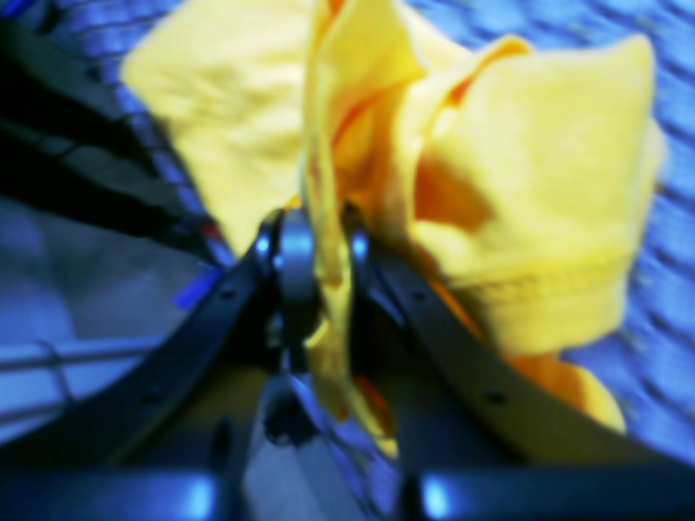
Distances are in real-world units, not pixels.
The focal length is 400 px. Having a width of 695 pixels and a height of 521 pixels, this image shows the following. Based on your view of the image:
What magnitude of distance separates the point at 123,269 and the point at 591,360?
1.46 m

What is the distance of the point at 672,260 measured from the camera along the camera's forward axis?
17.6 cm

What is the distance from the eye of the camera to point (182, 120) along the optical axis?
247 mm

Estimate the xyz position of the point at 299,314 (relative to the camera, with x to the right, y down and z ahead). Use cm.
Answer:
(-1.2, 1.3, 9.7)

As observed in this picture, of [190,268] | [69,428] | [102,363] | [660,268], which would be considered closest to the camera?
[69,428]

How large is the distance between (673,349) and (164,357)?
0.20 meters

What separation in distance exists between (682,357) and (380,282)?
0.512ft

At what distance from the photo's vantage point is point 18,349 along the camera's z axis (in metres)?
0.22

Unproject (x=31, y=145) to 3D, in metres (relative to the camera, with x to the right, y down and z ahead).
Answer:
(-0.695, -0.253, 0.829)

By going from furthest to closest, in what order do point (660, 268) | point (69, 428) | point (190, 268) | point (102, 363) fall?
point (190, 268) > point (102, 363) > point (660, 268) > point (69, 428)

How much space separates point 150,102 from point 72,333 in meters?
1.48

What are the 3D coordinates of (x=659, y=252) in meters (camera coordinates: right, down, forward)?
(0.134, -0.003, 0.177)

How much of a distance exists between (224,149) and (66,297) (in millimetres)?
1551

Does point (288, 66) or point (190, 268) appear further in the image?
point (190, 268)

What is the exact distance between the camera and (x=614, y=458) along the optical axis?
50mm

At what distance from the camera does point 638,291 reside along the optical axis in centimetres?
17.9

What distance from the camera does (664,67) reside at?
0.18m

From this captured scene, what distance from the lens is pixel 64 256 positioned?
1.45 m

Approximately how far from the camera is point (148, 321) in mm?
1275

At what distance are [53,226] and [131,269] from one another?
1.546 ft

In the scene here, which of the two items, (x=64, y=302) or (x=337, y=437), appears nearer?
(x=337, y=437)

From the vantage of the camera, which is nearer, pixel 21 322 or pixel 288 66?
pixel 288 66

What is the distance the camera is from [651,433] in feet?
0.56
